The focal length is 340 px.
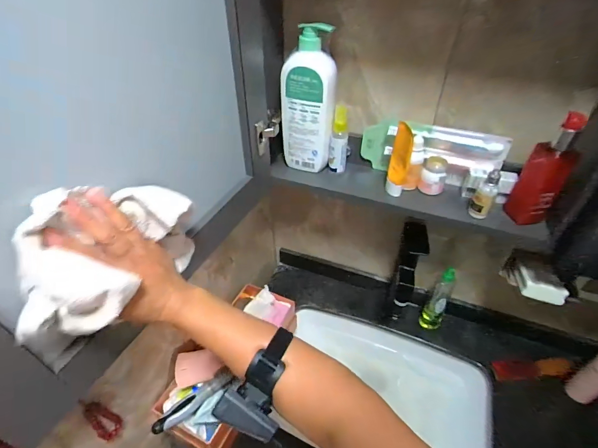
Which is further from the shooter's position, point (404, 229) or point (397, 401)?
point (397, 401)

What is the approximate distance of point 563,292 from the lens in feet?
1.79

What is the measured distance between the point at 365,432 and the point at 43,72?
51.2 cm

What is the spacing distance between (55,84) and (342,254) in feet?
2.28

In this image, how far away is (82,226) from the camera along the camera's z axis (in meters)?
0.31

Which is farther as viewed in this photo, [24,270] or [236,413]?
[236,413]

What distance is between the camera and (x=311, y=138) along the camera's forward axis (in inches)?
23.97

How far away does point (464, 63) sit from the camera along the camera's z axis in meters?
0.53

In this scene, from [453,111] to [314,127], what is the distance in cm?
23.5

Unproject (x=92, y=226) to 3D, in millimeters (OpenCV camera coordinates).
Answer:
(-192, 3, 314)

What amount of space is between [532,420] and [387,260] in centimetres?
42.8

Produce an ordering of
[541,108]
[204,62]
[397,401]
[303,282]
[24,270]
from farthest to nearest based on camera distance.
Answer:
[303,282] > [397,401] > [541,108] > [204,62] > [24,270]

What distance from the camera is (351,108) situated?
2.079 feet

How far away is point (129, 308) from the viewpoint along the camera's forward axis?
0.36 metres

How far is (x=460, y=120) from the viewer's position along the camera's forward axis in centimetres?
56.6

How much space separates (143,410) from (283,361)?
0.35m

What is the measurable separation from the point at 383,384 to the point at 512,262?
1.414ft

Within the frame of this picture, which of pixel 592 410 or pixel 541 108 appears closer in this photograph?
pixel 541 108

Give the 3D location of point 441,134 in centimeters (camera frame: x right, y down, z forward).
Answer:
(23.8, -14.9, 56.4)

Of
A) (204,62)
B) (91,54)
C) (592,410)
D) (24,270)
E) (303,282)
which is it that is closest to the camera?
(24,270)

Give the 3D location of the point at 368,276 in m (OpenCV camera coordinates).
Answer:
(0.182, 0.138, 0.886)

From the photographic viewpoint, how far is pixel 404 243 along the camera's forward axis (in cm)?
75.6

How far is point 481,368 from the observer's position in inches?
29.79
